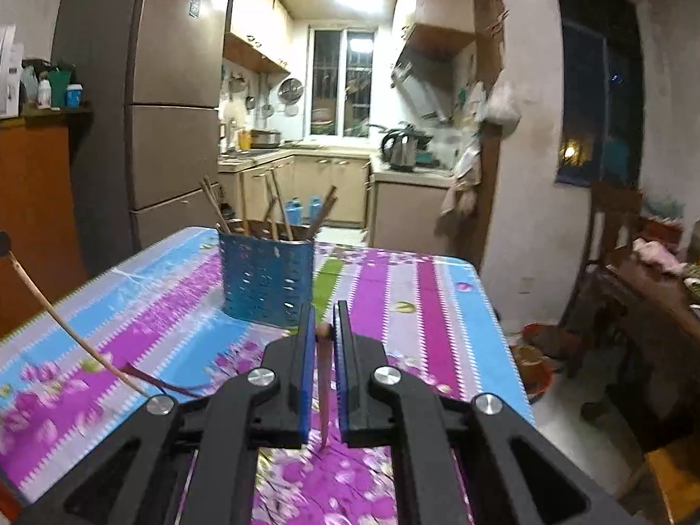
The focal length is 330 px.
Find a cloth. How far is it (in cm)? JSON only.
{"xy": [342, 498], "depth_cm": 22.1}
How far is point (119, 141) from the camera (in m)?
0.89
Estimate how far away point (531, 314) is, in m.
1.58
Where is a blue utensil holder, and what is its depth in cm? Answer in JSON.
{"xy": [268, 276], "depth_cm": 45.4}
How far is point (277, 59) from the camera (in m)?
2.77
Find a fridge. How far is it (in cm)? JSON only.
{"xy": [141, 29], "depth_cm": 76.6}
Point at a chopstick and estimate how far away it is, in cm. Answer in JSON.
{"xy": [289, 228], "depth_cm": 49.5}
